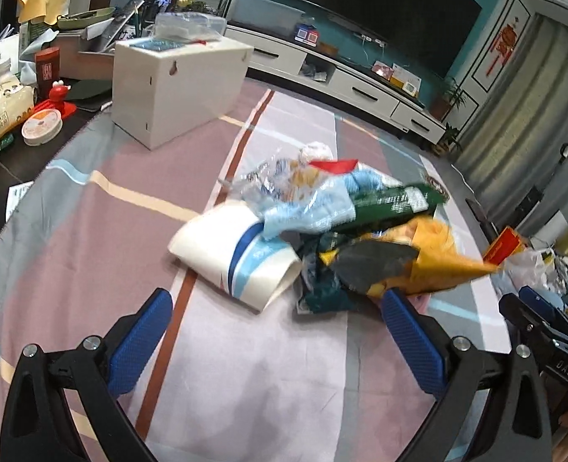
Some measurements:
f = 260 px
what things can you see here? there's a heap of shiny packets, a striped cloth, a big white box, white drawers, a dark screen, a plant, grey curtains and gripper fingers with blue pads.
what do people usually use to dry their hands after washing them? a towel
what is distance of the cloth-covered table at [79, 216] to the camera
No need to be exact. ~178 mm
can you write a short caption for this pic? a robot gripper reaches toward a pile of colorful packets on a table with a striped cloth.
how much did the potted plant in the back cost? there's no way to tell what the plant cost from this photo.
